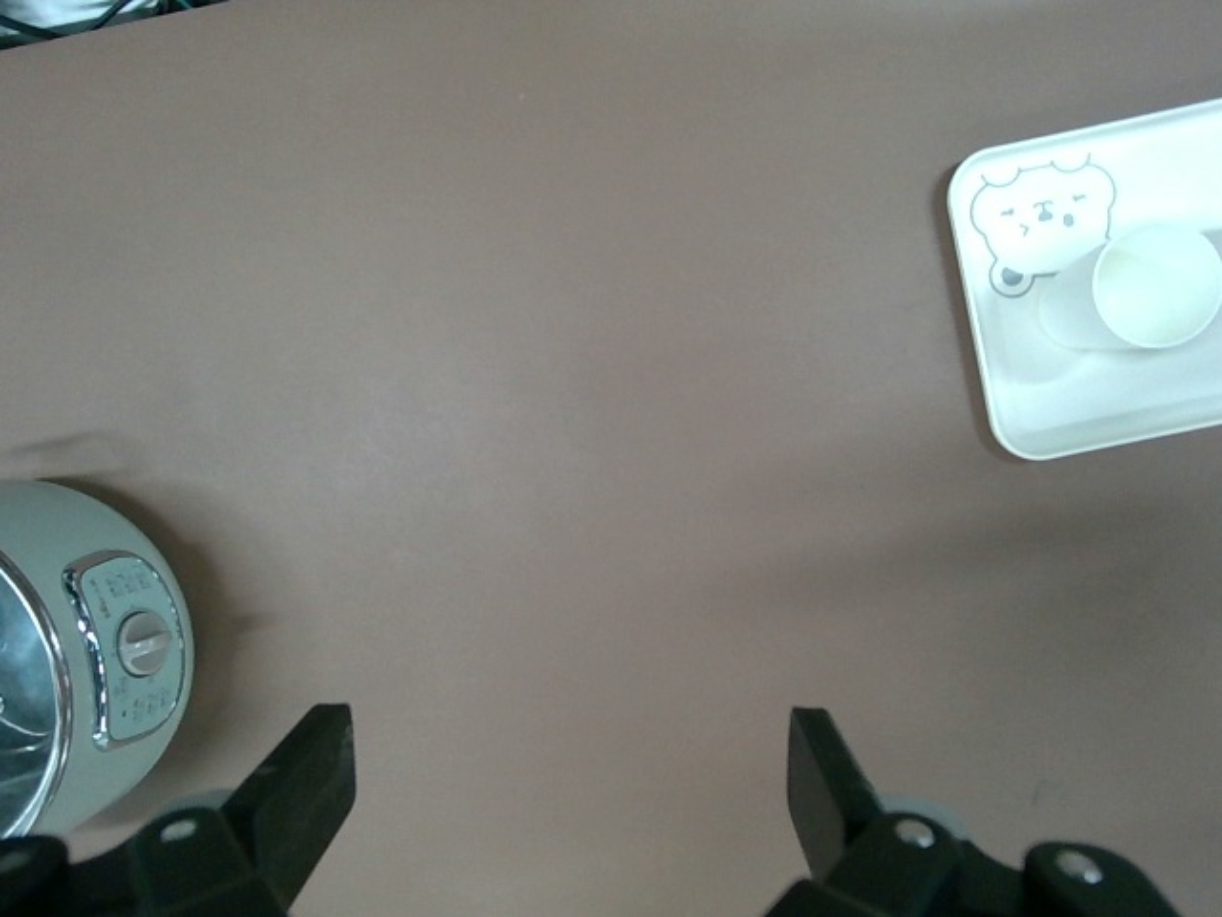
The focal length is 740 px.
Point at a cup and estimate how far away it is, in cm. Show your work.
Location: (1142, 291)
Edges: (1130, 234), (1130, 348)
Span in the image = 348 - 234 = 114 px
Real span ≈ 7.1 cm
Distance from the camera = focal length · real span / span in the image = 740 · 7.1 / 114 = 46.1 cm
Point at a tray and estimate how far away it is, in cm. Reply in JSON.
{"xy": [1033, 205], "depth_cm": 52.1}
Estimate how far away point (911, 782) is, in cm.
53.8
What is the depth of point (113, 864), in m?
0.10
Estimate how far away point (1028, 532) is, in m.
0.53
